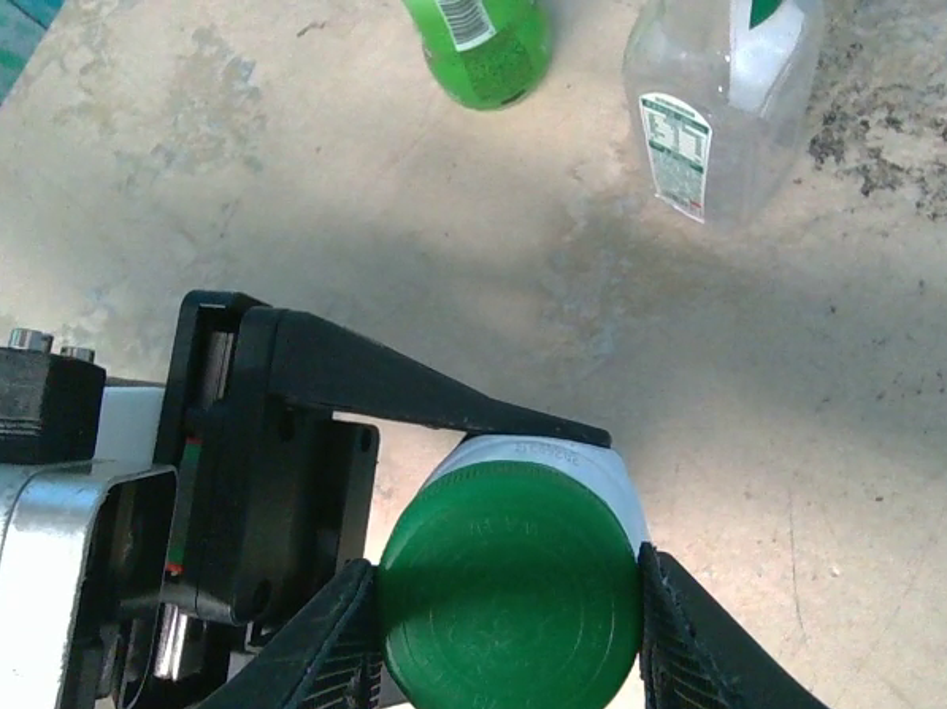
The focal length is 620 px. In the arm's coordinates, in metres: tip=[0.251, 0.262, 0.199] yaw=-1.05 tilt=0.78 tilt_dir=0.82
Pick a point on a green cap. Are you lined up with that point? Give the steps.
Green cap: at (509, 598)
Spot straight below the gripper: (511, 588)
Offset right in the picture ~ 0.002 m
Offset up in the picture ~ 0.000 m
Picture right, in the arm's axes = (cos(yaw), sin(yaw)) = (cos(-1.05), sin(-1.05)) = (0.498, -0.867)
Picture up, in the arm's axes = (-sin(yaw), cos(yaw)) = (0.867, 0.498)
Move = offset right * picture right + offset up * picture up = 0.002 * (0.498, -0.867) + 0.000 * (0.867, 0.498) = (0.001, -0.002) m
Goal = tip + move = (0.251, 0.262) + (0.001, -0.002) = (0.252, 0.260) m
Length of the move = sqrt(0.001**2 + (-0.002)**2) = 0.002 m
Lined up (within 0.02 m)? 0.002 < 0.02, so yes
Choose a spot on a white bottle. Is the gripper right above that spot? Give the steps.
White bottle: at (717, 70)
Spot straight below the gripper: (511, 588)
Offset right in the picture ~ 0.047 m
Offset up in the picture ~ 0.158 m
Picture right, in the arm's axes = (cos(yaw), sin(yaw)) = (cos(-1.05), sin(-1.05)) = (0.498, -0.867)
Picture up, in the arm's axes = (-sin(yaw), cos(yaw)) = (0.867, 0.498)
Move = offset right * picture right + offset up * picture up = 0.047 * (0.498, -0.867) + 0.158 * (0.867, 0.498) = (0.160, 0.038) m
Goal = tip + move = (0.251, 0.262) + (0.160, 0.038) = (0.411, 0.300) m
Length of the move = sqrt(0.160**2 + 0.038**2) = 0.164 m
Lined up (within 0.02 m)? 0.164 >= 0.02, so no
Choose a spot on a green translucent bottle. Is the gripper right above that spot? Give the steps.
Green translucent bottle: at (486, 46)
Spot straight below the gripper: (511, 588)
Offset right in the picture ~ -0.053 m
Offset up in the picture ~ 0.244 m
Picture right, in the arm's axes = (cos(yaw), sin(yaw)) = (cos(-1.05), sin(-1.05)) = (0.498, -0.867)
Picture up, in the arm's axes = (-sin(yaw), cos(yaw)) = (0.867, 0.498)
Move = offset right * picture right + offset up * picture up = -0.053 * (0.498, -0.867) + 0.244 * (0.867, 0.498) = (0.185, 0.167) m
Goal = tip + move = (0.251, 0.262) + (0.185, 0.167) = (0.436, 0.429) m
Length of the move = sqrt(0.185**2 + 0.167**2) = 0.249 m
Lined up (within 0.02 m)? 0.249 >= 0.02, so no
